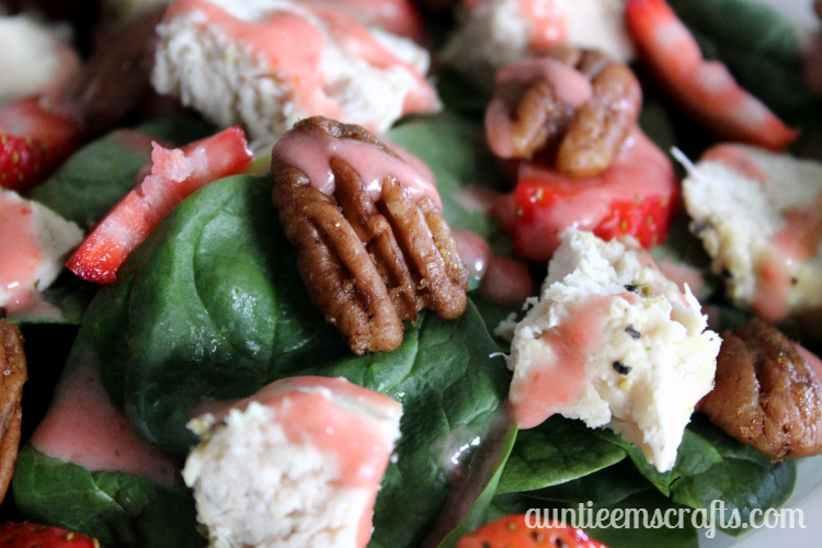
Prompt: What is the depth separation between the spinach leaf near (206, 311) and the spot at pixel (92, 128), the farther of the two? Tell me briefly.
Response: About 42 mm.

Prompt: What's the spatial distance between the sliced strawberry near (157, 200) and the spinach leaf near (206, 311)? Answer in a sentence.
Response: I get 18 mm.

Prompt: How far does the sliced strawberry near (157, 200) lie from the point of view of this shot? Tell me briefly.
Response: 130 mm.

Prompt: Is the separation between the candied pecan near (368, 246) and the camera under 200 mm? (Y/N)
Response: Y

Prompt: Report the depth value at the spot at pixel (153, 278). Answer in a sentence.
Response: It's about 120 mm away.

